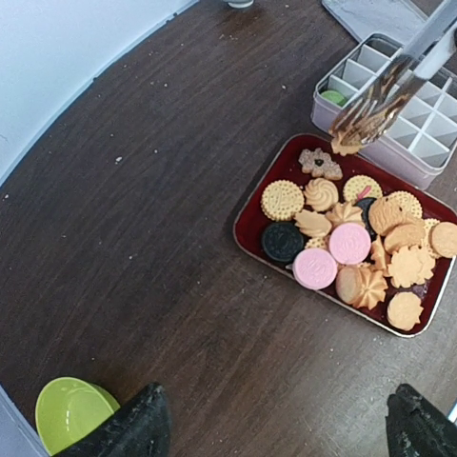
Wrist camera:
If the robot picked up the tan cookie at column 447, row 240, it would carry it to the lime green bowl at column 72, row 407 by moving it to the left in the frame.
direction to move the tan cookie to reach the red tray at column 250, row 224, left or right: left
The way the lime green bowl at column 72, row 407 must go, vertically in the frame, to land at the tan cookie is up.
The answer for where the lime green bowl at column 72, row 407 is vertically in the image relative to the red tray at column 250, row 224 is down.
